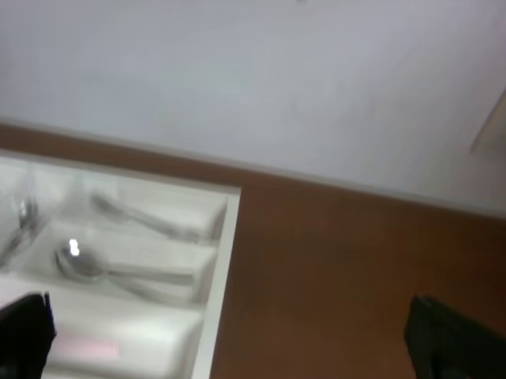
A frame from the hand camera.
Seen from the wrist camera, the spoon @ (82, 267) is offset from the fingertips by 19.1 centimetres to the left.
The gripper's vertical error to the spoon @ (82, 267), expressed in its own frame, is 24.2 centimetres down.
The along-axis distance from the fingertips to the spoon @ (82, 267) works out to 32.3 centimetres.
